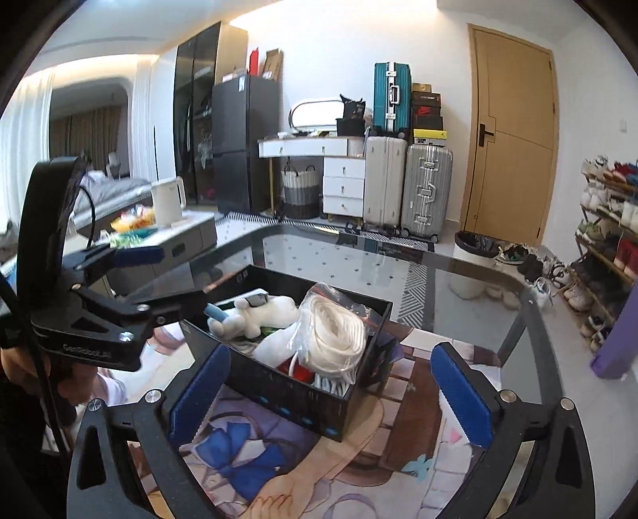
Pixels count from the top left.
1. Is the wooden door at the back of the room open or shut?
Shut
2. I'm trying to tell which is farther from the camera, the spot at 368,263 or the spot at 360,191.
spot at 360,191
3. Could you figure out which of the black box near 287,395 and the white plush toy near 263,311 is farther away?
white plush toy
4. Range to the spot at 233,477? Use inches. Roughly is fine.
5
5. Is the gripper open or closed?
The gripper is open.
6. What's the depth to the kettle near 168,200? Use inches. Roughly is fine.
36
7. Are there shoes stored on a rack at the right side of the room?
Yes, there are shoes on a rack at the right.
